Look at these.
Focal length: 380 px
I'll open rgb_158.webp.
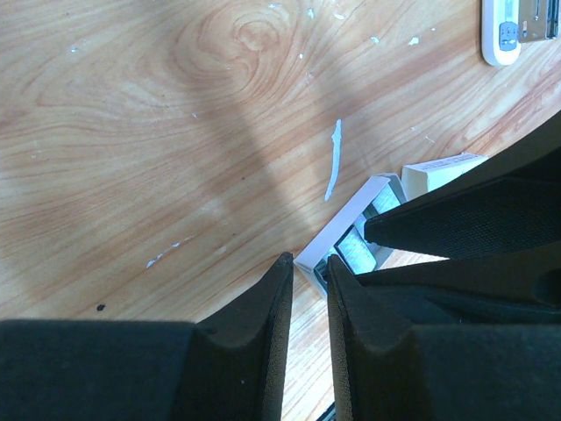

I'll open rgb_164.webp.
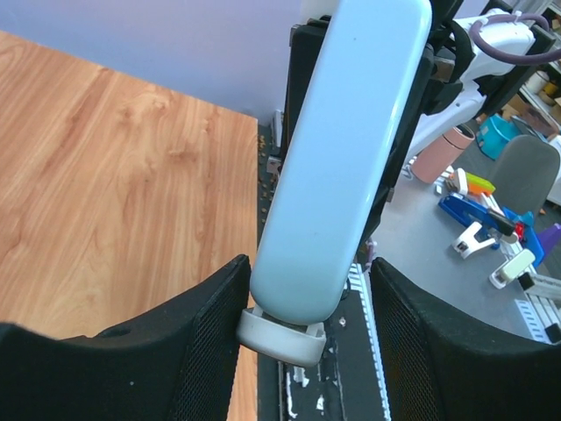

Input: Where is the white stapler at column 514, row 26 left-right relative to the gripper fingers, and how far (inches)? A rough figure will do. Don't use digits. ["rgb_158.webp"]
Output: Four inches right.
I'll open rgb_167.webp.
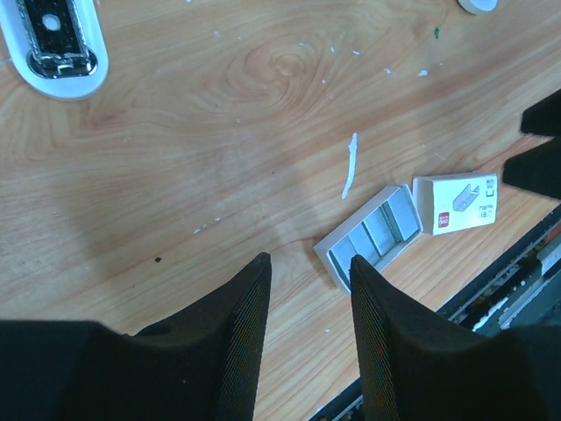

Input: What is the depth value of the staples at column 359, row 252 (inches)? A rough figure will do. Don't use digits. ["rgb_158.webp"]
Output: Six inches.
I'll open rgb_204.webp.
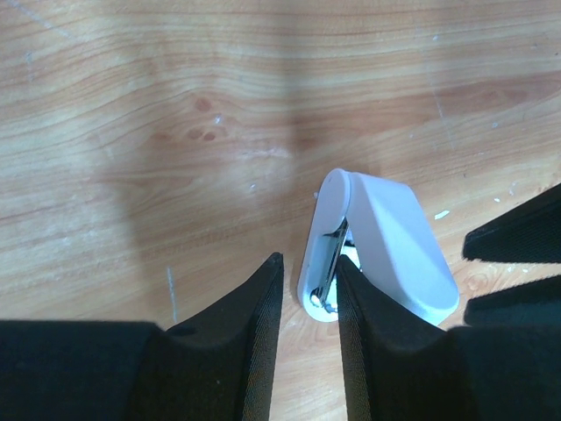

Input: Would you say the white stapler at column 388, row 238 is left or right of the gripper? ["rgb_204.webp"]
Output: Right.
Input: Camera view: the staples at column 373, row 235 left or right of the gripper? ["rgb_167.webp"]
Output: Right.
